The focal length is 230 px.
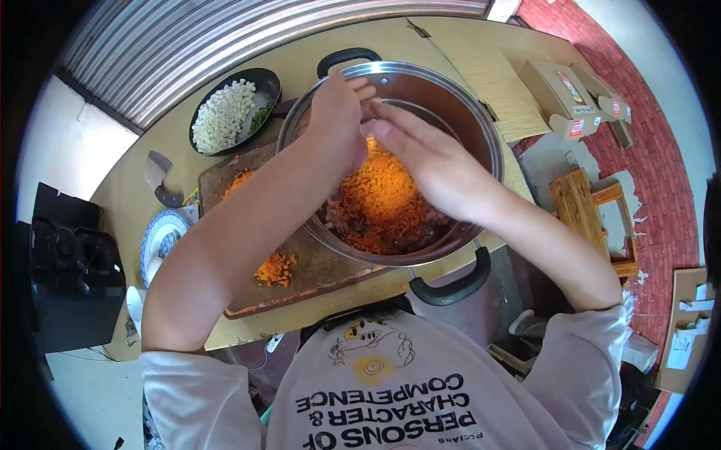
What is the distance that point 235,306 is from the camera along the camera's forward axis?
0.339 metres

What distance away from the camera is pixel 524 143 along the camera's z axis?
1.374m

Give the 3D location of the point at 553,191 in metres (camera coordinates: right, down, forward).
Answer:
(1.177, -0.249, 1.120)

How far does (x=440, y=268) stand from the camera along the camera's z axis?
1.200 feet

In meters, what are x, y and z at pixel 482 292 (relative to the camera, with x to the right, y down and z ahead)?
(0.742, 0.412, 1.370)

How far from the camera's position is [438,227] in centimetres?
37.1

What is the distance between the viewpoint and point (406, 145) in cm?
16.2

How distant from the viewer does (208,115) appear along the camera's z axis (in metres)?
0.351

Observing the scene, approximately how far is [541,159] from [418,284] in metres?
1.667

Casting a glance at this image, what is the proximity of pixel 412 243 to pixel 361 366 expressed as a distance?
19.1cm

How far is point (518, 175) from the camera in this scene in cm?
39.8

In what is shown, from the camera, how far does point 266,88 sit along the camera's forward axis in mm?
417

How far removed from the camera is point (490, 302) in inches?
52.67

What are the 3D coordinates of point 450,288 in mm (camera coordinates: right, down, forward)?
(80, 57, 215)

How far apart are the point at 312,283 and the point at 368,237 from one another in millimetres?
115

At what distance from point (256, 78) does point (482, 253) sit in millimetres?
588
